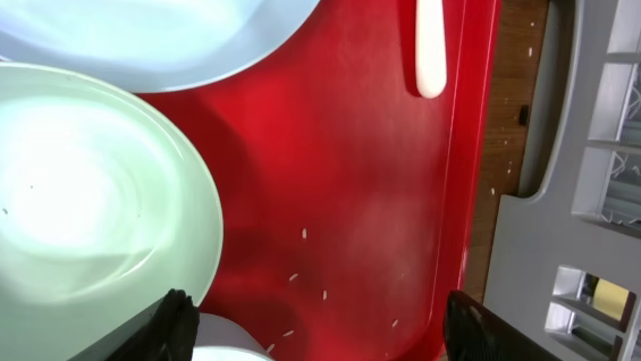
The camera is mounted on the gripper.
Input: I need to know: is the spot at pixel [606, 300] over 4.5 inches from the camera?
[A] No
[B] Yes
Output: [B] Yes
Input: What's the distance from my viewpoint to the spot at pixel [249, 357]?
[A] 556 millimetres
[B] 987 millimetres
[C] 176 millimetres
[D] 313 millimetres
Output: [C] 176 millimetres
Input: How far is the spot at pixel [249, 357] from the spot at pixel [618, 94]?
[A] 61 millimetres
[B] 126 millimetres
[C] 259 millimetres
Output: [C] 259 millimetres
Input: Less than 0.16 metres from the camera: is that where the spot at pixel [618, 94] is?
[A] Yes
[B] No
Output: [B] No
